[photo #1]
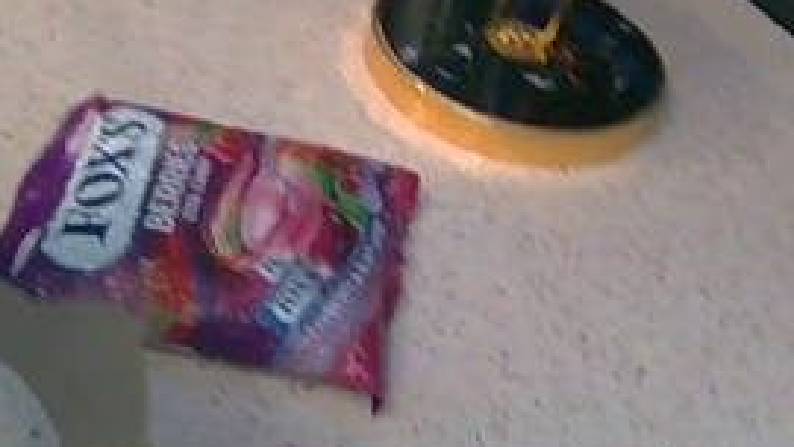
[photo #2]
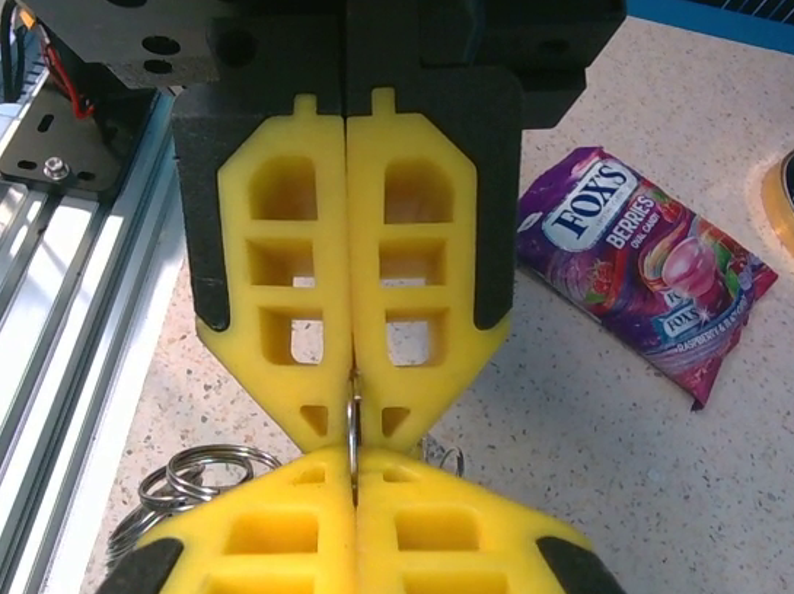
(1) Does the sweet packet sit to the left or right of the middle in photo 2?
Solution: right
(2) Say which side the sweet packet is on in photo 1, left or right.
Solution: left
